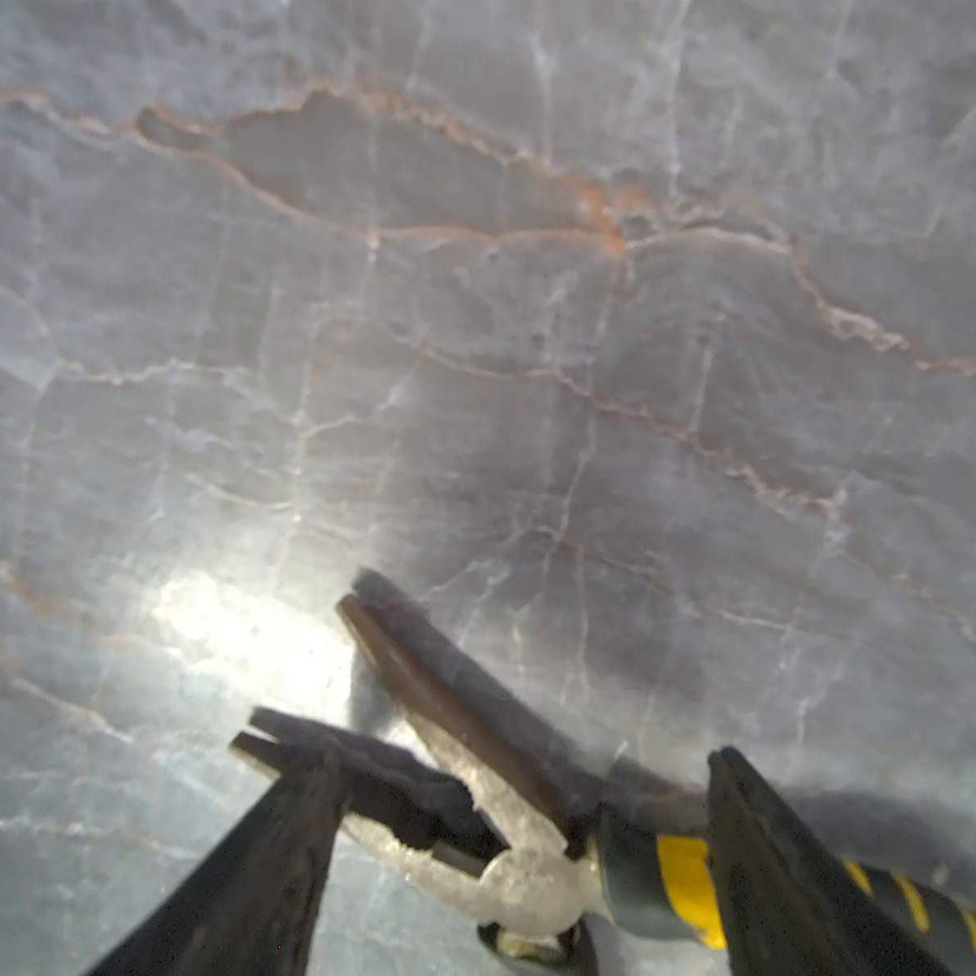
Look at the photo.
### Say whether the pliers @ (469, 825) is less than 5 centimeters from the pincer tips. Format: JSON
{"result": true}

